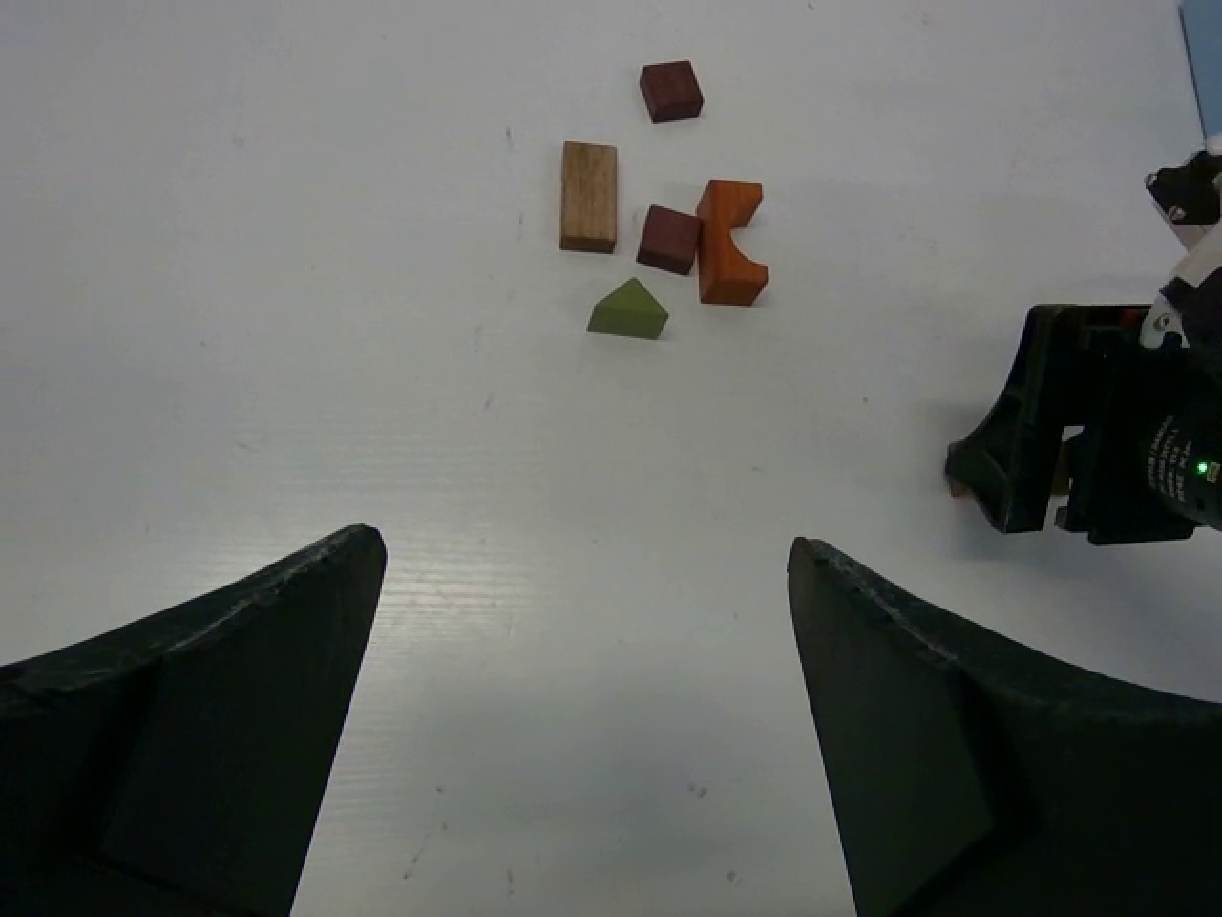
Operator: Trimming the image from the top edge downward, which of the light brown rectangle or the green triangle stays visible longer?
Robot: the green triangle
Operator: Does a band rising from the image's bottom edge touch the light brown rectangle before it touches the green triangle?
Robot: no
